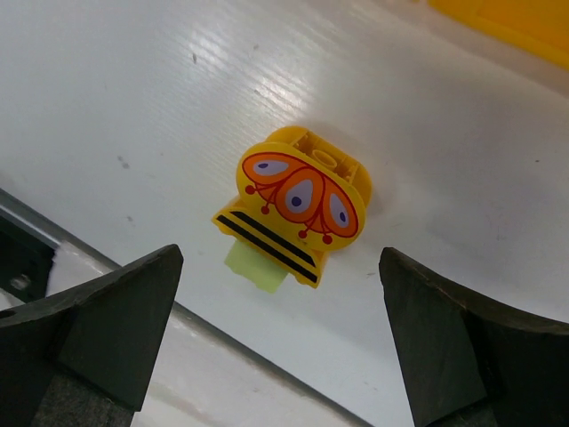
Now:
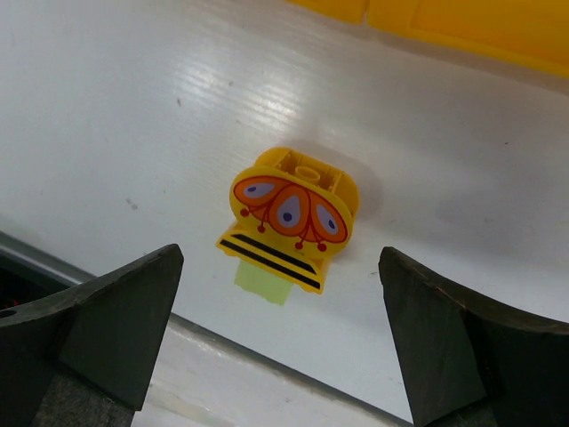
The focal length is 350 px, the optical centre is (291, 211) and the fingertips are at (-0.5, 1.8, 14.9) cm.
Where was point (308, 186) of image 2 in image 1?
[325, 172]
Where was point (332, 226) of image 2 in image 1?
[343, 219]
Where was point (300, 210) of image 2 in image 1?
[312, 196]
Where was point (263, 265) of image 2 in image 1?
[260, 249]
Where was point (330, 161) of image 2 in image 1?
[347, 150]
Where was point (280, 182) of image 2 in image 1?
[296, 163]
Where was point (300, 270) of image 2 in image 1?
[299, 261]
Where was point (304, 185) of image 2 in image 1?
[321, 170]
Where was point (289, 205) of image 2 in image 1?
[300, 189]
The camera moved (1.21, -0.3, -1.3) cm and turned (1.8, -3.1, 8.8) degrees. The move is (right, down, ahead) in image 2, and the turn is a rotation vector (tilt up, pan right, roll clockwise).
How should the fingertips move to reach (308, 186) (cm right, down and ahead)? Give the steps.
Same point in image 1: (325, 172)
Lens distortion: small
Corrected for the turn = (325, 172) rotated by (-1.8, 3.1, -8.8) degrees = (338, 177)
Shift in x = 338 - 308 = 30 px
Pixels from centre = 338 - 291 = 47 px
Depth = (focal length * move right - pixels from centre * move ahead) / shift = (350 * 1.21 - 47 * (-1.3)) / 30 = (423.5 - (-61.1)) / 30 = 484.6 / 30 = 16.2 cm
Right of the camera = (x - centre x) * depth / focal length = (308 - 291) * 16.2 / 350 = 0.8 cm
Down from the camera = (y - centre y) * depth / focal length = (186 - 211) * 16.2 / 350 = -1.2 cm
Offset = (right, down, depth) - fingertips = (0.8, -1.2, 16.2) - (-0.5, 1.8, 14.9) = (1.3, -3.0, 1.3) cm
Between the fingers? no
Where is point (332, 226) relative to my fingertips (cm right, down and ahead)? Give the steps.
Same point in image 1: (343, 219)
Lens distortion: small
Corrected for the turn = (343, 219) rotated by (-1.8, 3.1, -8.8) degrees = (364, 221)
Shift in x = 364 - 332 = 32 px
Pixels from centre = 364 - 291 = 73 px
Depth = (focal length * move right - pixels from centre * move ahead) / shift = (350 * 1.21 - 73 * (-1.3)) / 32 = (423.5 - (-94.9)) / 32 = 518.4 / 32 = 16.2 cm
Right of the camera = (x - centre x) * depth / focal length = (332 - 291) * 16.2 / 350 = 1.9 cm
Down from the camera = (y - centre y) * depth / focal length = (226 - 211) * 16.2 / 350 = 0.7 cm
Offset = (right, down, depth) - fingertips = (1.9, 0.7, 16.2) - (-0.5, 1.8, 14.9) = (2.4, -1.1, 1.3) cm
Between the fingers? no
